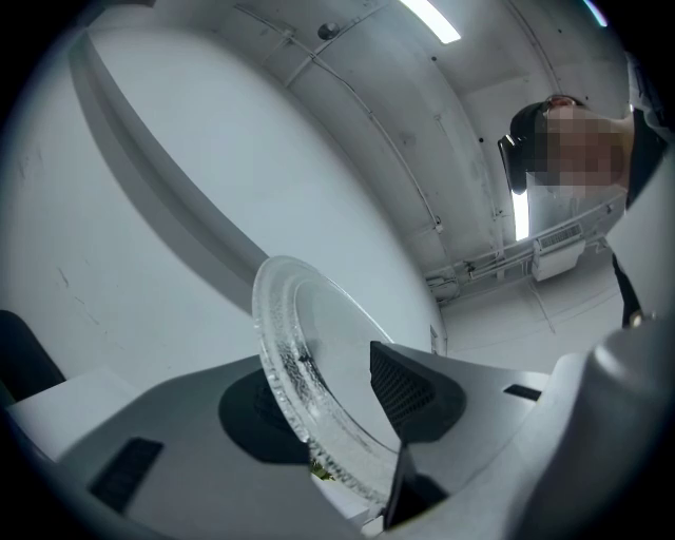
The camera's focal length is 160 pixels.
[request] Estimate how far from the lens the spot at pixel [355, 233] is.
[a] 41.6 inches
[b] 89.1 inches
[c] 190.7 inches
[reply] a
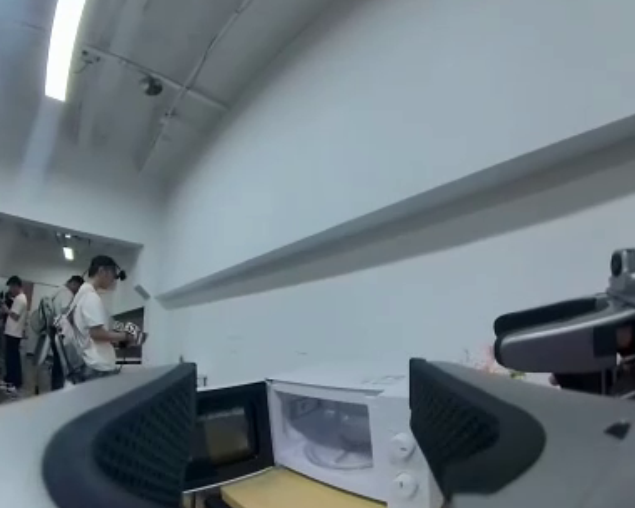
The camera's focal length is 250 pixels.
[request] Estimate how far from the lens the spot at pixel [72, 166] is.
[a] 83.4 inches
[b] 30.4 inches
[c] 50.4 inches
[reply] a
